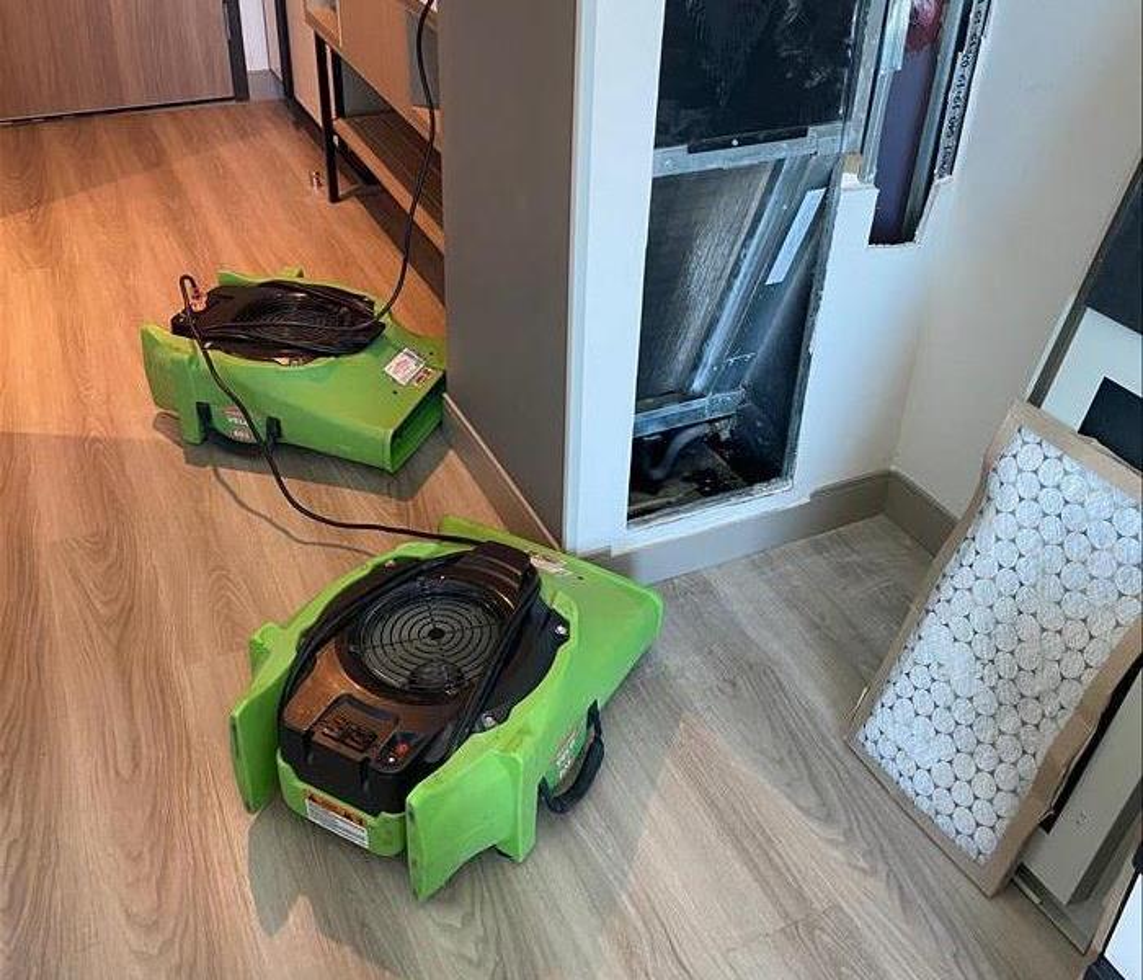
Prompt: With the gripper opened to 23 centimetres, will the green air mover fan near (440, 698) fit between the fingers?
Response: no

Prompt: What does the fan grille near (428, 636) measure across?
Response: 18 centimetres

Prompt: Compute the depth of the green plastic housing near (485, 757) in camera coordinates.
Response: 191 centimetres

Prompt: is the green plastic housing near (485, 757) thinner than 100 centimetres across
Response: yes

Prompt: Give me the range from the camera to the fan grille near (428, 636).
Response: 206 centimetres

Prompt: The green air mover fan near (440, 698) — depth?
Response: 198 centimetres

